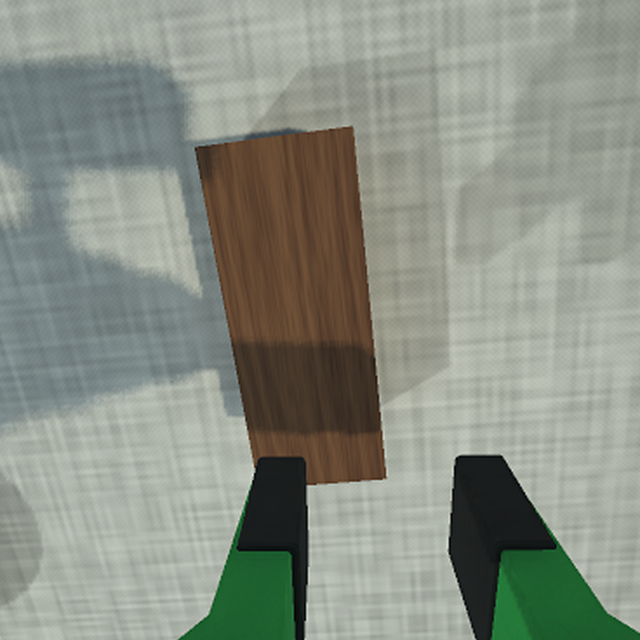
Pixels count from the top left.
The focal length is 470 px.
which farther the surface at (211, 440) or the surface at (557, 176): the surface at (211, 440)
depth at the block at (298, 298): 5.5 inches
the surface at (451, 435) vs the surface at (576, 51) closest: the surface at (576, 51)
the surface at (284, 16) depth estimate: 6.3 inches
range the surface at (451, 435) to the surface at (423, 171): 4.4 inches
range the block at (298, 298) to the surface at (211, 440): 4.0 inches
